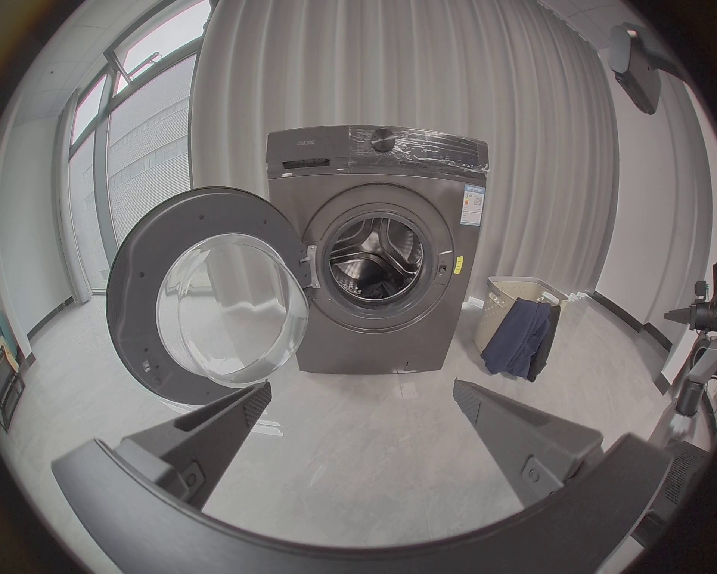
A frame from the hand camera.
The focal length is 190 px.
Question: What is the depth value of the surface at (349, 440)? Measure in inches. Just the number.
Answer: 20.0

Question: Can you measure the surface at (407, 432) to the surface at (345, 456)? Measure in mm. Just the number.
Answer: 211

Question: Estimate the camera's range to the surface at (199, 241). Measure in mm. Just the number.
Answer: 259

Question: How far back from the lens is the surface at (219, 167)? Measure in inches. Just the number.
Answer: 31.4

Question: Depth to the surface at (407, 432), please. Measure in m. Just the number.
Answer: 0.527

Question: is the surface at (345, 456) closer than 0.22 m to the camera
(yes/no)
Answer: no

